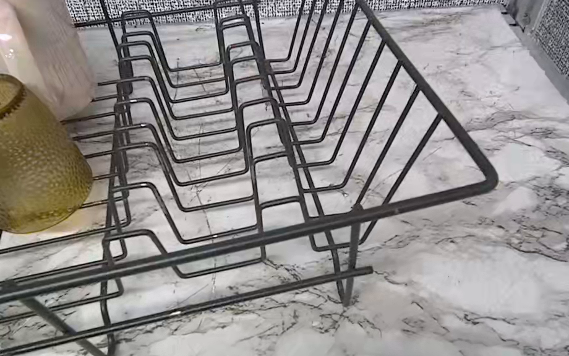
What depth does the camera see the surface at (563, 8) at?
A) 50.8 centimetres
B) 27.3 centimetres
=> A
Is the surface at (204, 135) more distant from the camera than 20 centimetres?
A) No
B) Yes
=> B
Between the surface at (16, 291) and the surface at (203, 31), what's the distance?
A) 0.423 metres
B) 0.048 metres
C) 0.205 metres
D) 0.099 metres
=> A
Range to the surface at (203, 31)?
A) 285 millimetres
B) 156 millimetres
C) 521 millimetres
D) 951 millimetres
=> C
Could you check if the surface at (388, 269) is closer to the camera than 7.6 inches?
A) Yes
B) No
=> B
